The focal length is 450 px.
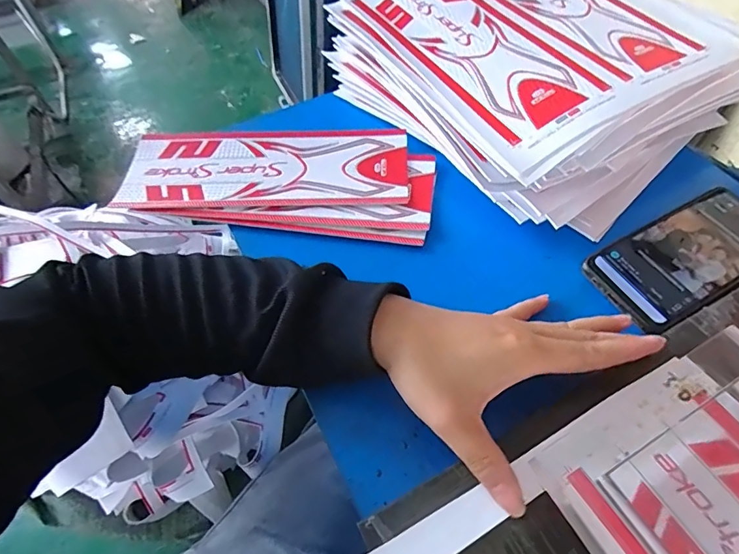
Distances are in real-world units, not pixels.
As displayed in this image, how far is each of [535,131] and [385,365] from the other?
0.730 feet

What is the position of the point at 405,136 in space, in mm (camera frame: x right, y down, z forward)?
(36, -139, 447)

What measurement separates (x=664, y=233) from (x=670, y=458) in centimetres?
19.3

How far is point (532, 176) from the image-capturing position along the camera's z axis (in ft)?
1.107

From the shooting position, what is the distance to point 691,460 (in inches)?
9.67

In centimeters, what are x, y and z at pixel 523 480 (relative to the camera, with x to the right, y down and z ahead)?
(8.8, 11.6, 25.3)

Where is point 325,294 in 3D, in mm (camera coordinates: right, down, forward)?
(-27, 11, 286)

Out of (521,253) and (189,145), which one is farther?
(189,145)

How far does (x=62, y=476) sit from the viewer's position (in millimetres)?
459

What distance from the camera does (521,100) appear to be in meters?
0.367

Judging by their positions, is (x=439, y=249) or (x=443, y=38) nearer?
(x=439, y=249)

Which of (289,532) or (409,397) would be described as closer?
(409,397)

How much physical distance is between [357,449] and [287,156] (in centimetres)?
28.7

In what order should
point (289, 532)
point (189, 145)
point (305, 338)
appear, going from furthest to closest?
point (289, 532) > point (189, 145) > point (305, 338)

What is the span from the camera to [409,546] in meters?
0.240

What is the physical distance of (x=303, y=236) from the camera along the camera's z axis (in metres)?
0.397

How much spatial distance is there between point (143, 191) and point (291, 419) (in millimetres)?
439

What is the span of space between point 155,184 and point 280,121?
0.500ft

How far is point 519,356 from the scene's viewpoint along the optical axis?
0.827 ft

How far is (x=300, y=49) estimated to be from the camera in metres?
2.184

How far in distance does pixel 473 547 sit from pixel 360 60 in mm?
466

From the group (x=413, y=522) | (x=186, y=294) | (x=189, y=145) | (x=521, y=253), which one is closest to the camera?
(x=413, y=522)

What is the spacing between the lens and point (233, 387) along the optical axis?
0.630m
